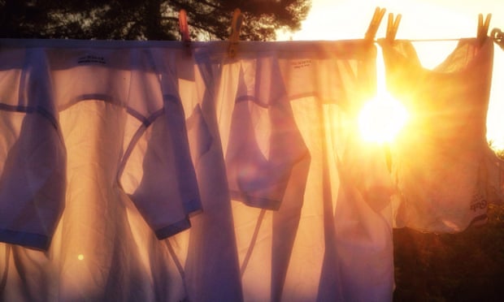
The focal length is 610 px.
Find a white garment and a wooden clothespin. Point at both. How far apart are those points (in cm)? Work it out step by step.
White garment: at (441, 138), depth: about 95.5 cm
Wooden clothespin: at (235, 32), depth: about 92.8 cm
Difference across the image: about 35.8 cm
Depth difference = 95.5 - 92.8 = 2.7 cm
Total distance = sqrt(difference across the image^2 + depth difference^2) = sqrt(35.8^2 + 2.7^2) = 35.9 cm
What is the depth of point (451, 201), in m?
0.949
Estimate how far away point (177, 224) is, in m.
0.854
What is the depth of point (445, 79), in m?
0.961
